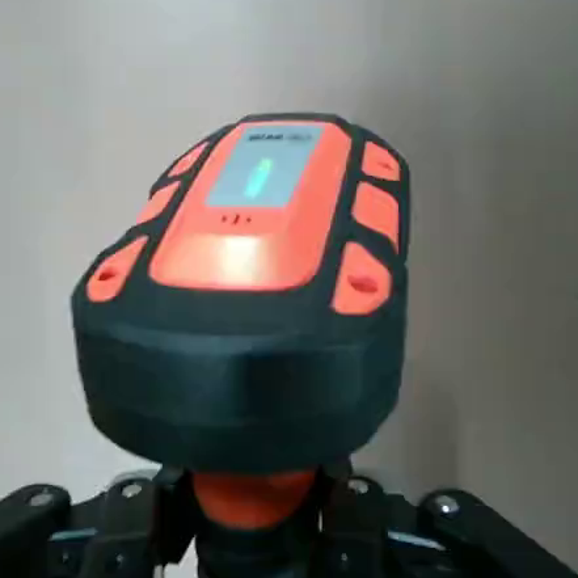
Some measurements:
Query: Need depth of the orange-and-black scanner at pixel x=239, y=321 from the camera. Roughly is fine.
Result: 8 cm
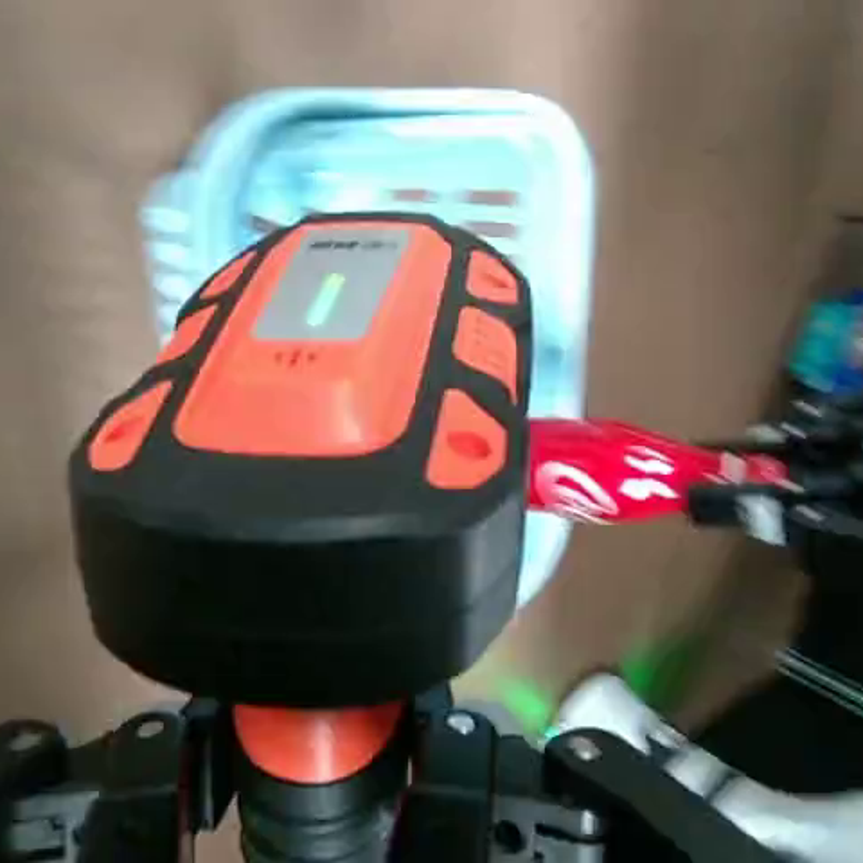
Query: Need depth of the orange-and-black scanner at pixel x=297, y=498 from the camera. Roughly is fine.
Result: 8 cm
